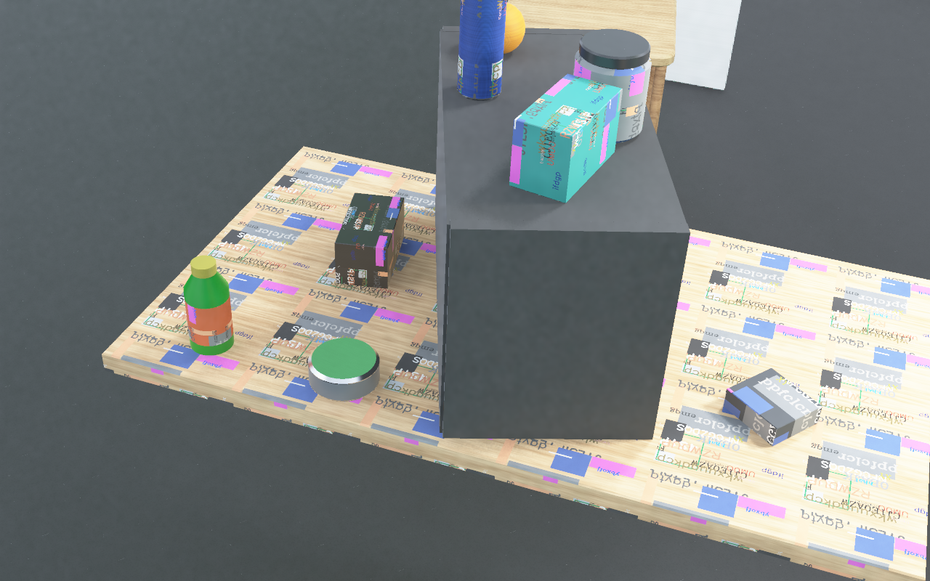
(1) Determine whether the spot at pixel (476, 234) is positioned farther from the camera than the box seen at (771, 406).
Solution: No
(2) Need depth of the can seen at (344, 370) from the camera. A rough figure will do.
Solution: 1.4 m
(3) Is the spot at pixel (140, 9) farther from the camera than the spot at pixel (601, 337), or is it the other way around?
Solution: The spot at pixel (140, 9)
